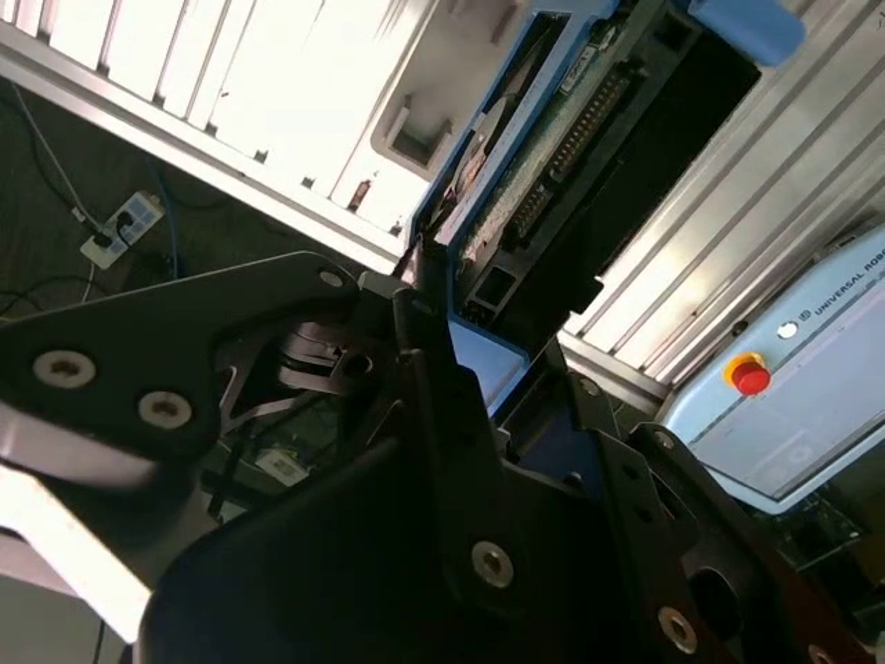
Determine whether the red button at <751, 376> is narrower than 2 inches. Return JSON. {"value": true}
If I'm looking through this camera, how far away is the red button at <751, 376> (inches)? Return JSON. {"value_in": 18.7}
